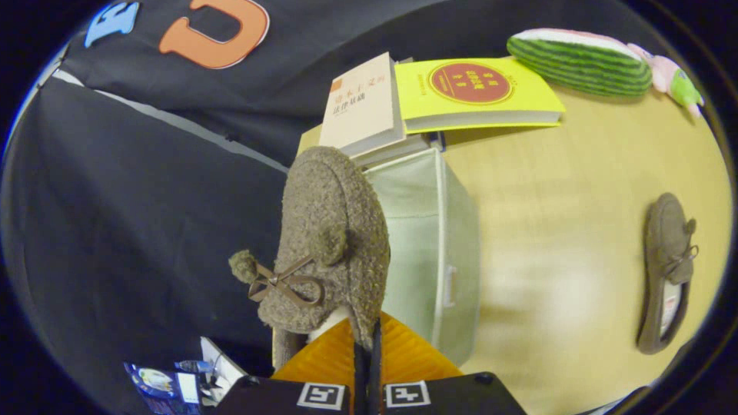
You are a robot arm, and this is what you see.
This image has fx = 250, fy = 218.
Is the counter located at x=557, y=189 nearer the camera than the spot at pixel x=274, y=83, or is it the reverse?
Should be the counter located at x=557, y=189.
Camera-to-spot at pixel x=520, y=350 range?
Around 22.7 centimeters.
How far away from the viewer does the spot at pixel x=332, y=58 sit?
Estimated at 53.9 centimeters.
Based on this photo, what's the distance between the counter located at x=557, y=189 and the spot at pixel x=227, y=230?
Roughly 103.0 centimeters in a straight line.
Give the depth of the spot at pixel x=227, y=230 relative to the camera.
It's 86.6 centimeters away.
